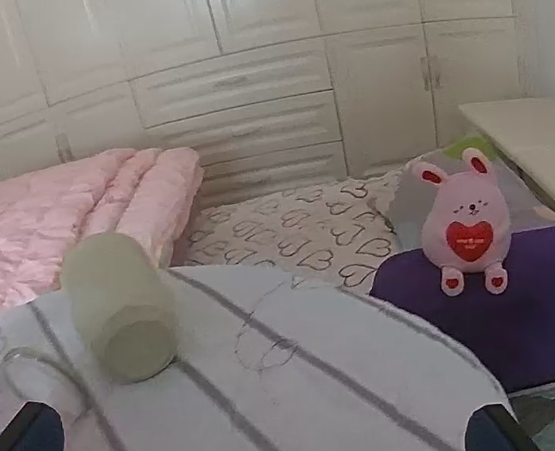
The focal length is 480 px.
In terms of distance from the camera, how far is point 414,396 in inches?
9.94

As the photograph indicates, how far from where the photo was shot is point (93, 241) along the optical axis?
0.356 metres

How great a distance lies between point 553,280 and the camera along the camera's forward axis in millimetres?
536

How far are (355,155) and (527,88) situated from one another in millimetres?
778

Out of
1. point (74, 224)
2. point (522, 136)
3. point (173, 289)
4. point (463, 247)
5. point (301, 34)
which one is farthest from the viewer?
point (301, 34)

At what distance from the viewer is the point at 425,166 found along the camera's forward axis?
54.5cm

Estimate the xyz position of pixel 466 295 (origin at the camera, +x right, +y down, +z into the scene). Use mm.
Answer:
(224, 80, 537)

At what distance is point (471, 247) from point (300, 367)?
321 millimetres

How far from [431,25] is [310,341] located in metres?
1.737

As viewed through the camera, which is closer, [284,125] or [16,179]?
[16,179]

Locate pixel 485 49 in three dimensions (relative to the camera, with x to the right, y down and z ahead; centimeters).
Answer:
(82.9, -71.9, 172.2)

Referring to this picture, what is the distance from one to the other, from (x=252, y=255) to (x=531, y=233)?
81.6 centimetres

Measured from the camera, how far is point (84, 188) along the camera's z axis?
1.275 m

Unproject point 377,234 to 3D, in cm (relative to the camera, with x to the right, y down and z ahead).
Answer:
(25.9, 2.0, 123.8)

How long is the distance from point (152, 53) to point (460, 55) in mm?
1217

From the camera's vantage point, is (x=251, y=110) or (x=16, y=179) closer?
(x=16, y=179)

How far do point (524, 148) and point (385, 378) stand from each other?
42.28 inches

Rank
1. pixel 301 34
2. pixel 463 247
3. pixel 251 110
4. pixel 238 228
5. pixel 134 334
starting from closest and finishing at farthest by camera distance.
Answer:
1. pixel 134 334
2. pixel 463 247
3. pixel 238 228
4. pixel 301 34
5. pixel 251 110

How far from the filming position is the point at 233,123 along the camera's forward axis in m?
1.923

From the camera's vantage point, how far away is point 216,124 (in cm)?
192.9

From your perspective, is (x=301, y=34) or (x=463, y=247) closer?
(x=463, y=247)

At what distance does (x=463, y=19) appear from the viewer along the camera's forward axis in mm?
1680

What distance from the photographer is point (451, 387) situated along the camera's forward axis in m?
0.253
